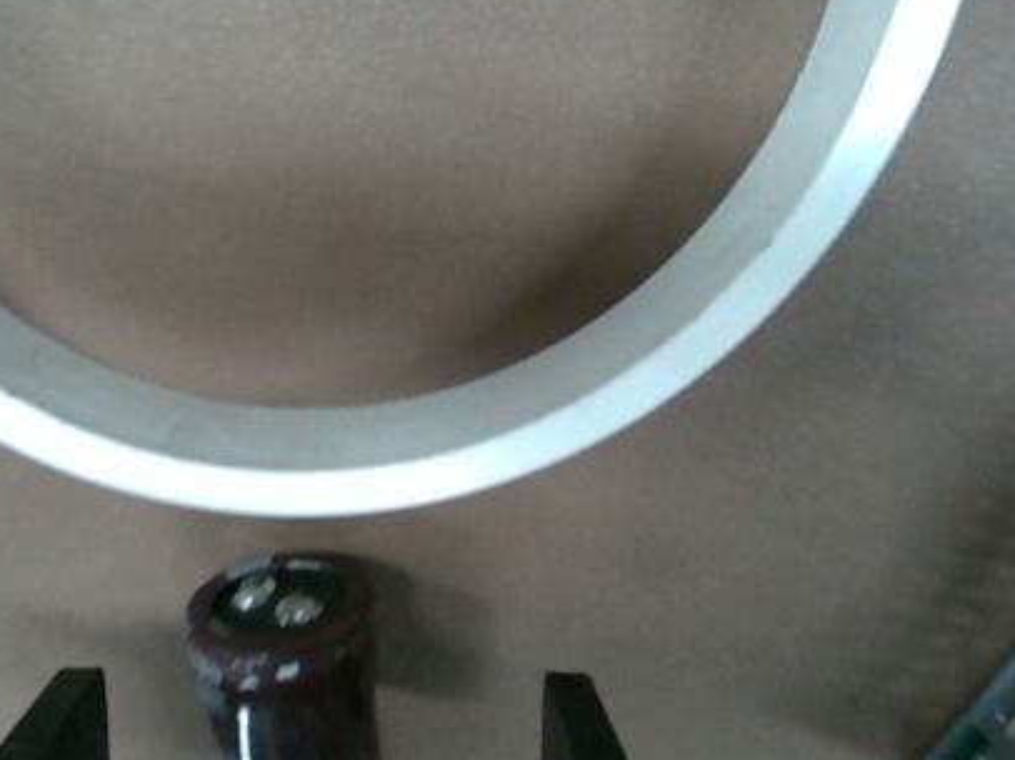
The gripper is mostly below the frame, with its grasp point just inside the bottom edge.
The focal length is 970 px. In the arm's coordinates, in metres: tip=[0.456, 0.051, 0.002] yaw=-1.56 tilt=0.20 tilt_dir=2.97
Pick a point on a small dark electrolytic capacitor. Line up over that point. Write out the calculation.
Small dark electrolytic capacitor: pixel (278, 628)
Where the gripper would land: (322, 744)
Offset right in the picture ~ -0.005 m
Offset up in the picture ~ 0.028 m
Picture right, in the arm's axes = (cos(yaw), sin(yaw)) = (cos(-1.56), sin(-1.56)) = (0.011, -1.000)
Picture up, in the arm's axes = (-sin(yaw), cos(yaw)) = (1.000, 0.011)
Move = offset right * picture right + offset up * picture up = -0.005 * (0.011, -1.000) + 0.028 * (1.000, 0.011) = (0.028, 0.005) m
Target = tip + move = (0.456, 0.051) + (0.028, 0.005) = (0.484, 0.056) m
Distance to move = sqrt(0.028**2 + 0.005**2) = 0.028 m
Lined up to begin with (within 0.02 m)? 0.028 >= 0.02, so no
